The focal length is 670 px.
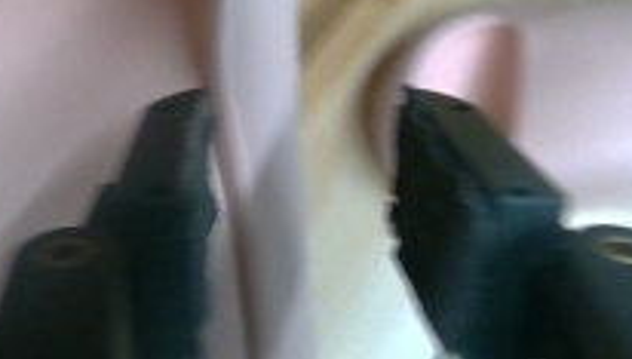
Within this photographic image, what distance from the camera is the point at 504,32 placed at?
1.054 ft

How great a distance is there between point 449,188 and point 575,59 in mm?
238

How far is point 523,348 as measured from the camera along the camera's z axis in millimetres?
90

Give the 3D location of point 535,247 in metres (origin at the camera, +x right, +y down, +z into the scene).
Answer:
(0.027, 0.008, 0.084)

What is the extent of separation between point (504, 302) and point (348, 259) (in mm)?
262

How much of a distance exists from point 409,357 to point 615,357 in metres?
0.289

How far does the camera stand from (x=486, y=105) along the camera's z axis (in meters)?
0.323

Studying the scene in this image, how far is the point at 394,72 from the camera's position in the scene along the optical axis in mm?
354

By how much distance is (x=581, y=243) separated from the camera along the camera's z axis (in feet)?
0.270

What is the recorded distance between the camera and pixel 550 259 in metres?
0.084

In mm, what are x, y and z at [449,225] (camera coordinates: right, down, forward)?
(17, 6, 90)

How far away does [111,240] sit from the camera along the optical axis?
8.2cm

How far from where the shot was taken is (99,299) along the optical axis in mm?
71

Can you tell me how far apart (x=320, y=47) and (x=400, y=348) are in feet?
0.528

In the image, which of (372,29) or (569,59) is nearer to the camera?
(569,59)

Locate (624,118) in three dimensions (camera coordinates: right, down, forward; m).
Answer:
(0.131, -0.027, 0.296)

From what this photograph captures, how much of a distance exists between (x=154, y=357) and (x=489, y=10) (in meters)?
0.313

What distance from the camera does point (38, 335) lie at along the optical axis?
65mm

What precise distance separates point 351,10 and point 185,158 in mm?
279
